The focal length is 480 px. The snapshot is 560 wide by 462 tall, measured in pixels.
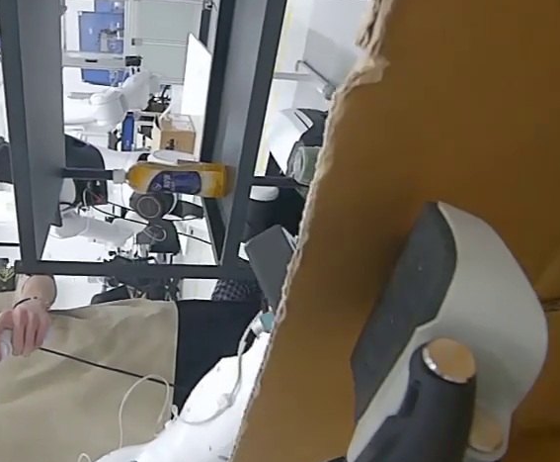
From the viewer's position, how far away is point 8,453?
75.3 centimetres

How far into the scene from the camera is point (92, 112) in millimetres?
1353

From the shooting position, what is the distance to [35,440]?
0.765m

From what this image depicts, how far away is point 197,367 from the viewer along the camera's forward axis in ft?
2.908

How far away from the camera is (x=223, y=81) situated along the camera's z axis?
0.912 m

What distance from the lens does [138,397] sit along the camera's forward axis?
2.725 feet

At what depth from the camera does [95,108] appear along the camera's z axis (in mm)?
1352

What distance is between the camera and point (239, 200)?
0.781 metres

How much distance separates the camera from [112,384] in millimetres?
829

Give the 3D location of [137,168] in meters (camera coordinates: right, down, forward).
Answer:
(-0.267, -0.093, 0.828)
